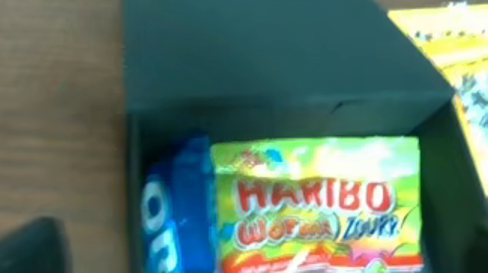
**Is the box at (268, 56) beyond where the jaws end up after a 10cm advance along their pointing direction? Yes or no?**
Yes.

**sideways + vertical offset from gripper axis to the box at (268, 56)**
0.5cm right; 5.4cm down.

